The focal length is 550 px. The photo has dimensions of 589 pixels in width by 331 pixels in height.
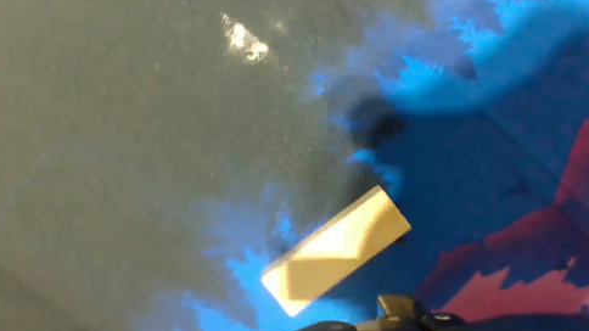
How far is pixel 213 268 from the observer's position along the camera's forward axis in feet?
0.94

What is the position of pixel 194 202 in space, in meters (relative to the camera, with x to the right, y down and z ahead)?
(-0.051, 0.019, 0.282)

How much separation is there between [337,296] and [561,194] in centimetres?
12.6

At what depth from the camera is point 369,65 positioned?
10.63 inches

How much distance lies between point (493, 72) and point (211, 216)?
0.16 m

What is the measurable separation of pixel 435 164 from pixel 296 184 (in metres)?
0.07

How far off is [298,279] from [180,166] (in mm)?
84

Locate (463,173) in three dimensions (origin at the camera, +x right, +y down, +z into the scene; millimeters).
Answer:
(86, 4, 278)

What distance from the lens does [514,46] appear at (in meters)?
0.27

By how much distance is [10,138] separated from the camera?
0.28 meters

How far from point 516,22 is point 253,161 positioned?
5.69 inches

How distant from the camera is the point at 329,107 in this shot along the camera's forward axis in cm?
27.4

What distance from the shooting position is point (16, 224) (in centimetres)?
28.3

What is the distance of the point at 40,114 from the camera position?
10.81 inches

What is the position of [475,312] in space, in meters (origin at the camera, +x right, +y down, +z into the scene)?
(0.096, 0.078, 0.291)

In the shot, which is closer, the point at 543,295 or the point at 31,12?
the point at 31,12

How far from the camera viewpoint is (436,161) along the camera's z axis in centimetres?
27.8

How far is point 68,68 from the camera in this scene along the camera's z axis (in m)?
0.27

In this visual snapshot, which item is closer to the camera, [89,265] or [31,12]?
[31,12]

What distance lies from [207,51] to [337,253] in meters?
0.12
